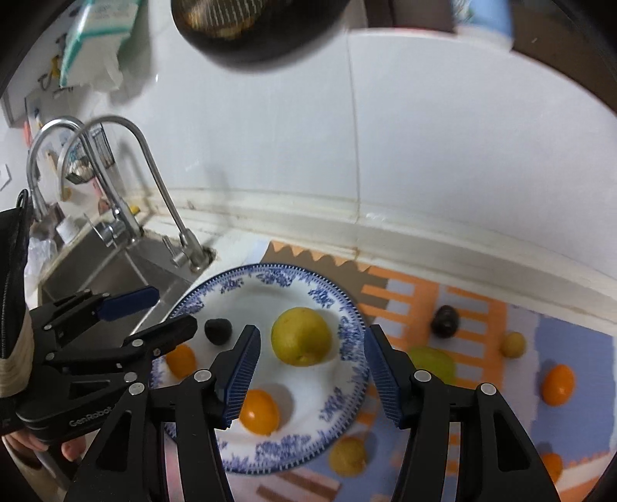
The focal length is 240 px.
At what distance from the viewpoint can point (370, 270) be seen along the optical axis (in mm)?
254

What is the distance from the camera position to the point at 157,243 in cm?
40.1

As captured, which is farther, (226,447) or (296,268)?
(296,268)

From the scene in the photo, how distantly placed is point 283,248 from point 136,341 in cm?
21.6

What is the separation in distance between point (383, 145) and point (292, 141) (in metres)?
0.100

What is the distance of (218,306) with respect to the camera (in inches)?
9.63

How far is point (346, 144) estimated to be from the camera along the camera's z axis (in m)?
0.213

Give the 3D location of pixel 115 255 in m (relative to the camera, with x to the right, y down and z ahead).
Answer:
(-0.463, -0.025, 0.419)

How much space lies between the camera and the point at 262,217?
0.324m

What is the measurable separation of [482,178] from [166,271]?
1.458 ft

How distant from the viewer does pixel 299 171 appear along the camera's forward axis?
0.855ft

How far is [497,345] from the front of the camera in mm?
168

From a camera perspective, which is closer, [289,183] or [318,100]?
[318,100]

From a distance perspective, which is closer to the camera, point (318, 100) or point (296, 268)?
point (318, 100)

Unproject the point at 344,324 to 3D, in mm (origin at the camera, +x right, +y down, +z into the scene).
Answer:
(28, 52, 207)

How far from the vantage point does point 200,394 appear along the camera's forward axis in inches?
2.54

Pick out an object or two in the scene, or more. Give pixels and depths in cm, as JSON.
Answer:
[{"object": "green fruit", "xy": [432, 362], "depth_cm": 13.5}, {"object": "blue-and-white plate", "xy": [346, 320], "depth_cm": 20.8}, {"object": "patterned mat", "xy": [481, 309], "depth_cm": 19.6}, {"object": "large yellow citrus", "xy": [301, 335], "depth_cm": 16.6}, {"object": "dark plum", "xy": [219, 331], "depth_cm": 20.5}]

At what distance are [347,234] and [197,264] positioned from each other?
0.222m
